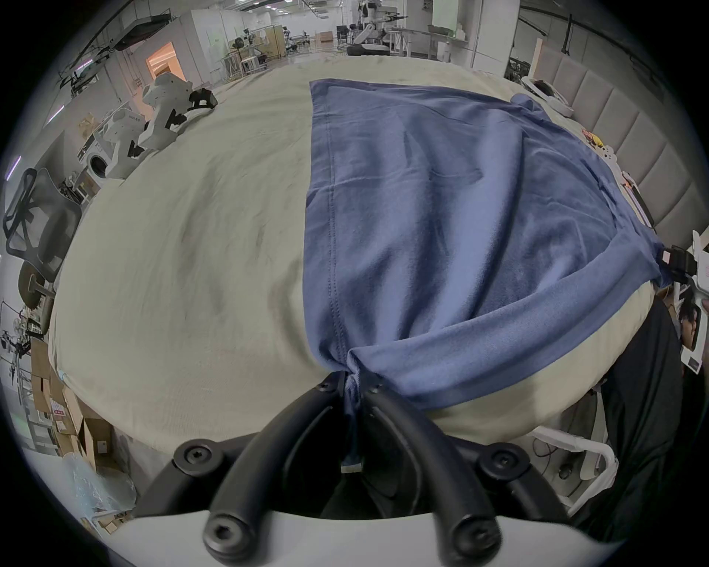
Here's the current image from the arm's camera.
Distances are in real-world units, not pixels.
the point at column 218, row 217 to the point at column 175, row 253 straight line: 5.7 cm
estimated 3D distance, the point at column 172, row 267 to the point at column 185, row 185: 12.4 cm
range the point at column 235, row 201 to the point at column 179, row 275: 8.8 cm
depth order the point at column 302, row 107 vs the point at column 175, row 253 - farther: The point at column 302, row 107
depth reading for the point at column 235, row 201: 16.9 cm
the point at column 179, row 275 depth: 15.1 cm
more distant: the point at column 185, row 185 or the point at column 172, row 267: The point at column 185, row 185
